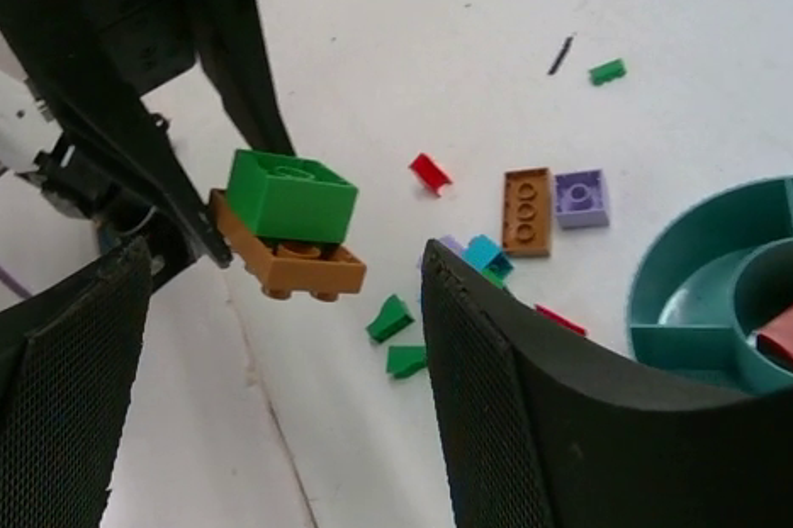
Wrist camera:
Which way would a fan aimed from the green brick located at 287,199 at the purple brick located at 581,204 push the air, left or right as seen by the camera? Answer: right
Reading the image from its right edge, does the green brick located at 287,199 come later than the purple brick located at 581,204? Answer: yes
